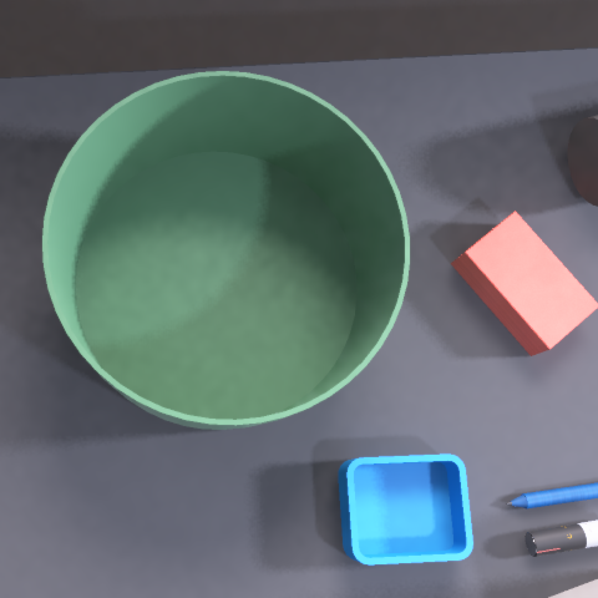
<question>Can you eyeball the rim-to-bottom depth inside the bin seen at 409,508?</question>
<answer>0.02 m</answer>
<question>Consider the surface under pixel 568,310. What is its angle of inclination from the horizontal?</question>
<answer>0°</answer>
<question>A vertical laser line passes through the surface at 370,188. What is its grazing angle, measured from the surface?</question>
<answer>2°</answer>
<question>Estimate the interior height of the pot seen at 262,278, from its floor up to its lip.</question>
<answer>0.09 m</answer>
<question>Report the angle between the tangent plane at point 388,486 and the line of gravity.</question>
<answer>90°</answer>
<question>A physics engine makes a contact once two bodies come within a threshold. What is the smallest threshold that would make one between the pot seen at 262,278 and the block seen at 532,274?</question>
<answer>0.06 m</answer>
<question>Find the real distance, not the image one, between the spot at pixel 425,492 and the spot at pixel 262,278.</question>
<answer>0.16 m</answer>
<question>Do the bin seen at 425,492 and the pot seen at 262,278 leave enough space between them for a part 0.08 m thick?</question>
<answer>Nope</answer>
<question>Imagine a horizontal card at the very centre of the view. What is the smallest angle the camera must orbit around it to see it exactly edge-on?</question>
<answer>74°</answer>
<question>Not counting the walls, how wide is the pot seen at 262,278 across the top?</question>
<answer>0.18 m</answer>
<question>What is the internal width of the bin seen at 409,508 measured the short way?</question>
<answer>0.05 m</answer>
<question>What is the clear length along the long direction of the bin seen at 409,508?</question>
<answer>0.06 m</answer>
